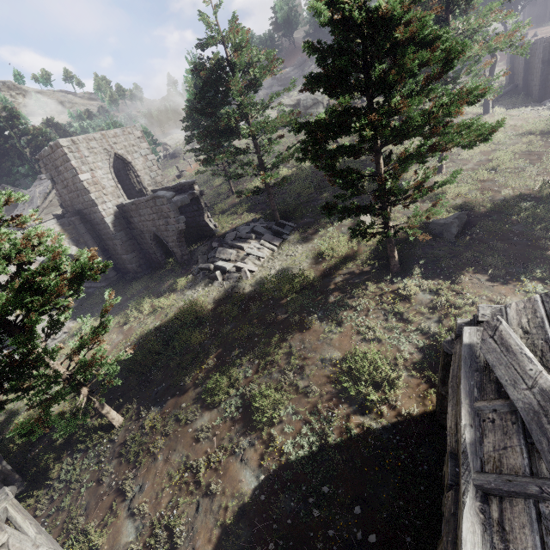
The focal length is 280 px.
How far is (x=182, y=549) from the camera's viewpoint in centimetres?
646

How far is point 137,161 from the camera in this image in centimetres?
2069

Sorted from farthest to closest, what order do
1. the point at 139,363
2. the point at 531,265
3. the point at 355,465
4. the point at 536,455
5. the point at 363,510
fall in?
the point at 139,363 > the point at 531,265 > the point at 355,465 > the point at 363,510 > the point at 536,455

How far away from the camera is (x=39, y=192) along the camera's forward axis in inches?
995

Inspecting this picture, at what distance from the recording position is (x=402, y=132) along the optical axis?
8.40m

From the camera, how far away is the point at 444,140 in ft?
28.5

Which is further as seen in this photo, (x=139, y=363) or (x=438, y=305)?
(x=139, y=363)

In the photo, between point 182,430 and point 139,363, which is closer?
point 182,430

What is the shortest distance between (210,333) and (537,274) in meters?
12.3

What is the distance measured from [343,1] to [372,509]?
1164cm

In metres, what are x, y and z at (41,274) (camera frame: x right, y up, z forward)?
(-5.93, 0.01, 6.98)

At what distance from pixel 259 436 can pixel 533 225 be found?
13.1m

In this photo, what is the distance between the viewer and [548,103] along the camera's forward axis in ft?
70.8

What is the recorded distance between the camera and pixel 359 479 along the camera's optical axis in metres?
6.23

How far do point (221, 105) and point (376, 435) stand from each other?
1659cm

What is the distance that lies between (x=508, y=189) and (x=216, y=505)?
59.3 feet

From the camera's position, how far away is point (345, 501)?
600 centimetres

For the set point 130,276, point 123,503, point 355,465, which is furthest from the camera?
point 130,276

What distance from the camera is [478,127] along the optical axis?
23.0 feet

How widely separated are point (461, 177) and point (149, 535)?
69.1 ft

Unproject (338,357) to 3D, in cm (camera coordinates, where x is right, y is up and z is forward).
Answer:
(200, -260, 871)

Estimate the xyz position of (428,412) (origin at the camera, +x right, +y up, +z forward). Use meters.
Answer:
(3.90, -3.48, 6.98)

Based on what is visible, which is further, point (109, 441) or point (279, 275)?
point (279, 275)
